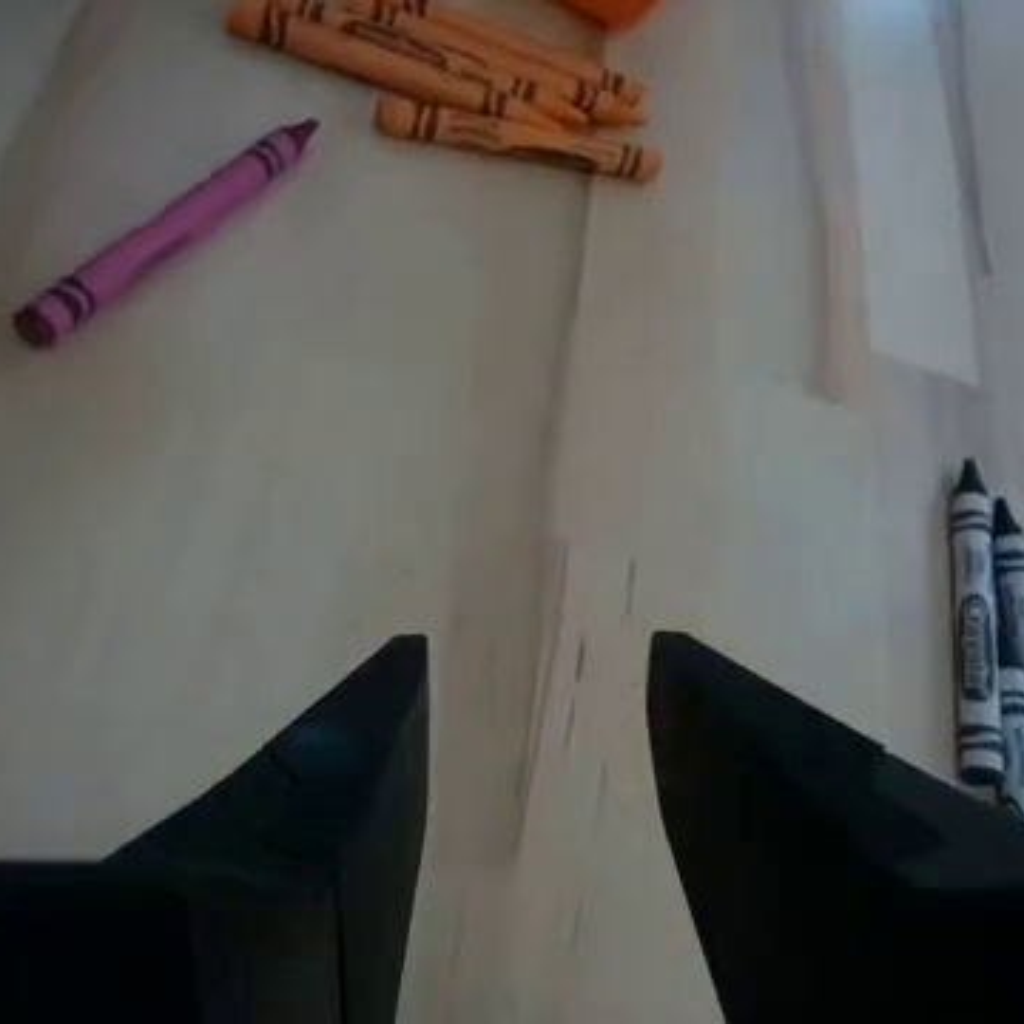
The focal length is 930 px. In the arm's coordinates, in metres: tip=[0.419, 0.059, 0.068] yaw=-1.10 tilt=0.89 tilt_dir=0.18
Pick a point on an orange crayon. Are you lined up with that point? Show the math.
Orange crayon: pixel (391, 75)
Going straight down, the gripper lands at: (366, 791)
Offset right in the picture ≈ -0.005 m (as if seen from straight overhead; perspective puts the point's pixel right of the landing spot)
Offset up in the picture ≈ 0.181 m
Picture right, in the arm's axes = (cos(yaw), sin(yaw)) = (cos(-1.10), sin(-1.10)) = (0.454, -0.891)
Picture up, in the arm's axes = (-sin(yaw), cos(yaw)) = (0.891, 0.454)
Move = offset right × picture right + offset up × picture up = -0.005 × (0.454, -0.891) + 0.181 × (0.891, 0.454) = (0.159, 0.087) m
Target = tip + move = (0.419, 0.059) + (0.159, 0.087) = (0.578, 0.146) m
Length of the move = √(0.159² + 0.087²) = 0.181 m
Lined up (within 0.02 m)? 0.181 ≥ 0.02, so no
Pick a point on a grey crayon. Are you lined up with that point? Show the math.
Grey crayon: pixel (971, 507)
Going straight down, the gripper lands at: (366, 791)
Offset right in the picture ≈ 0.160 m
Offset up in the picture ≈ 0.083 m
Picture right, in the arm's axes = (cos(yaw), sin(yaw)) = (cos(-1.10), sin(-1.10)) = (0.454, -0.891)
Picture up, in the arm's axes = (-sin(yaw), cos(yaw)) = (0.891, 0.454)
Move = offset right × picture right + offset up × picture up = 0.160 × (0.454, -0.891) + 0.083 × (0.891, 0.454) = (0.147, -0.105) m
Target = tip + move = (0.419, 0.059) + (0.147, -0.105) = (0.566, -0.046) m
Length of the move = √(0.147² + (-0.105)²) = 0.181 m
Lined up (within 0.02 m)? 0.181 ≥ 0.02, so no
